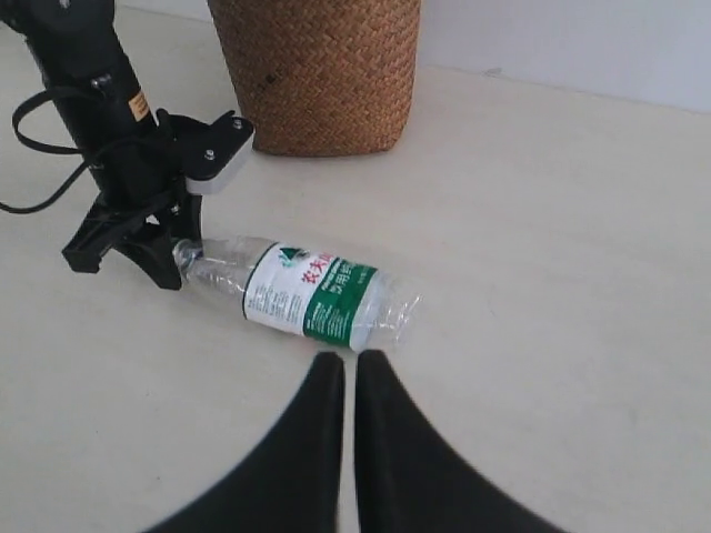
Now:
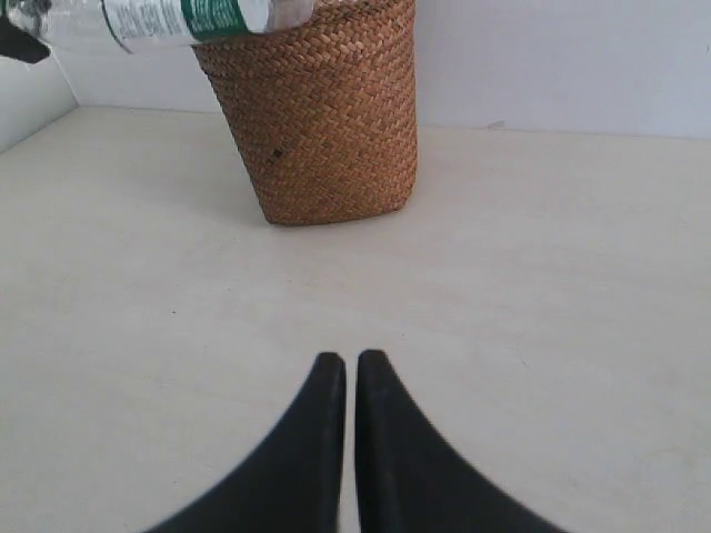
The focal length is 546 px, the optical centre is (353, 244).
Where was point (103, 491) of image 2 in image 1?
[76, 401]
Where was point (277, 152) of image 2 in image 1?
[269, 78]
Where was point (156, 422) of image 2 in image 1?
[130, 339]
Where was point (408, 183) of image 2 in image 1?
[399, 125]
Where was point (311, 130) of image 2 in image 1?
[308, 59]
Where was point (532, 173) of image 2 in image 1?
[524, 128]
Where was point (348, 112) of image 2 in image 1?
[348, 45]
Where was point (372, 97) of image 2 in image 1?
[375, 31]
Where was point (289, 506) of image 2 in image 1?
on the gripper
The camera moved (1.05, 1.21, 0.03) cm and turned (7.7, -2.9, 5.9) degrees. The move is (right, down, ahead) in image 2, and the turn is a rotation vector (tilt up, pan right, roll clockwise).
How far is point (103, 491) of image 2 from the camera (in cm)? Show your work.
Match in image 1: (76, 401)
Lens distortion: small
Corrected for the turn = (76, 401) rotated by (-7.7, 2.9, -5.9) degrees = (118, 507)
Shift in y = 507 - 491 = 16 px
Pixels from centre = 507 - 244 = 263 px
Depth = (focal length × move down - pixels from centre × move ahead) / shift = (546 × 1.21 - 263 × 0.03) / 16 = (660.66 - 7.89) / 16 = 652.77 / 16 = 40.8 cm
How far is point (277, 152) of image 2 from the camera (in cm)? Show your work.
Match in image 1: (269, 78)
Lens distortion: small
Corrected for the turn = (269, 78) rotated by (-7.7, 2.9, -5.9) degrees = (287, 164)
Shift in y = 164 - 152 = 12 px
Pixels from centre = 164 - 244 = -80 px
Depth = (focal length × move down - pixels from centre × move ahead) / shift = (546 × 1.21 - (-80) × 0.03) / 12 = (660.66 - (-2.4)) / 12 = 663.06 / 12 = 55.3 cm
